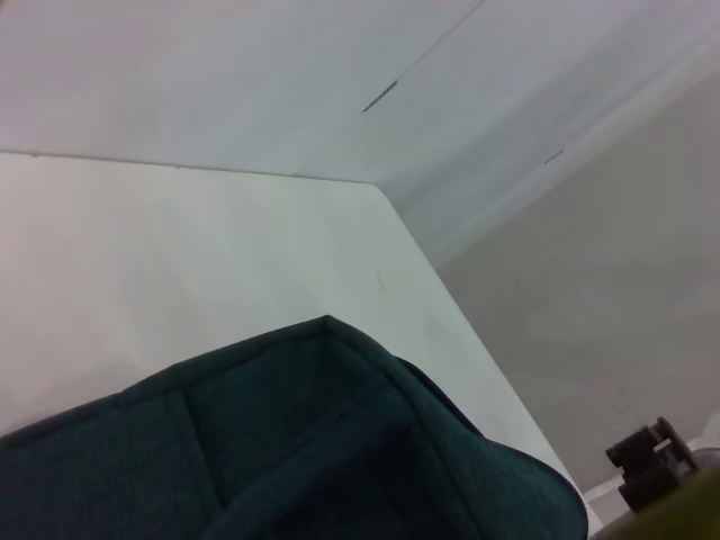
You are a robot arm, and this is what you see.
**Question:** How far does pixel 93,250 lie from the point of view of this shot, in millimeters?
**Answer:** Roughly 447 mm

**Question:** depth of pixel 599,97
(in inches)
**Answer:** Roughly 41.8 in

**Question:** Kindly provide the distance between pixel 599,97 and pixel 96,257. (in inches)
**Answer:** Roughly 33.9 in

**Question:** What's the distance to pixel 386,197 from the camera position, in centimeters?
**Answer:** Roughly 88.3 cm

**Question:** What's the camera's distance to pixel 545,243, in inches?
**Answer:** Roughly 61.6 in

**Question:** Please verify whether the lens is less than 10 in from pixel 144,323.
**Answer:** No

